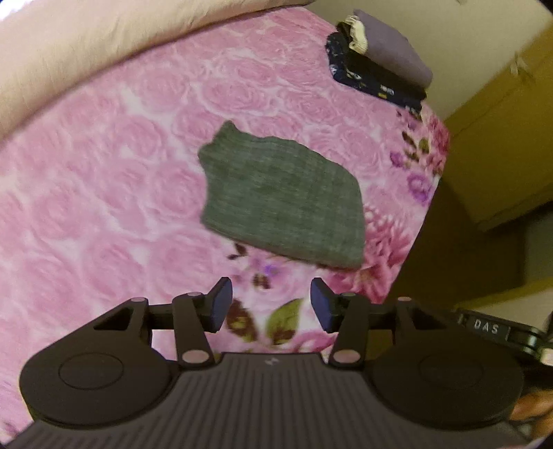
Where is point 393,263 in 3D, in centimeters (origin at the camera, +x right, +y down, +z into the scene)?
(22.4, 7.6, 43.9)

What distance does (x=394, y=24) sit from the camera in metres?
1.101

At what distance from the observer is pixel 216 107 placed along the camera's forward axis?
45.2 centimetres

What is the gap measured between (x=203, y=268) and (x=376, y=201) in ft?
1.126

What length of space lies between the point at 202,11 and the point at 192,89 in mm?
263

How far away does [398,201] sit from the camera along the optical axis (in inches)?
19.65

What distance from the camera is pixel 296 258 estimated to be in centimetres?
39.0

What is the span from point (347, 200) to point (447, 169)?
4.901ft

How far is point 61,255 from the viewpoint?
0.932 ft

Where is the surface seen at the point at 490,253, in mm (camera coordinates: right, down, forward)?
(1673, 238, 1459)

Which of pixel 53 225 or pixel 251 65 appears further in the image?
pixel 251 65

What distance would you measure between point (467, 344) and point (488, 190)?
186.2cm

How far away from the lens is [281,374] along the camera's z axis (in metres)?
0.054

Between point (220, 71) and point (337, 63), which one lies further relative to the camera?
point (337, 63)

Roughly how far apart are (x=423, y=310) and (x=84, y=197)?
0.431 meters

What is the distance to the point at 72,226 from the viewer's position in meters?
0.305

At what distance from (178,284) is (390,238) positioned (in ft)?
1.236

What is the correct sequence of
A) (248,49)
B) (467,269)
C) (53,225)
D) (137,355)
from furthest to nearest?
(467,269)
(248,49)
(53,225)
(137,355)

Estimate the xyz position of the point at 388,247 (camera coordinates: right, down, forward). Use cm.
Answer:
(21.7, 4.7, 44.8)

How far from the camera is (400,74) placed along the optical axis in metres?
0.549

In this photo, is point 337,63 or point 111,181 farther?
point 337,63

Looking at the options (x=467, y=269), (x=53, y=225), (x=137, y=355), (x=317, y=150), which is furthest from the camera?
(x=467, y=269)

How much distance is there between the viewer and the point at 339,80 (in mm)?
599
